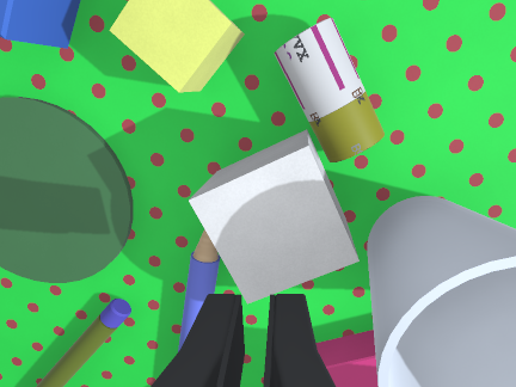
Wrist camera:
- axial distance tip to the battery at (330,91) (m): 0.052
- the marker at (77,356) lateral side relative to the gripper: left
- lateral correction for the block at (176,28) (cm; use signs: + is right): -3.0
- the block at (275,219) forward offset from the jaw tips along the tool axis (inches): 1.2
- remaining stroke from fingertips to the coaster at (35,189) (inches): 3.1
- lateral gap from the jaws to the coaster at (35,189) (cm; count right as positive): -11.5
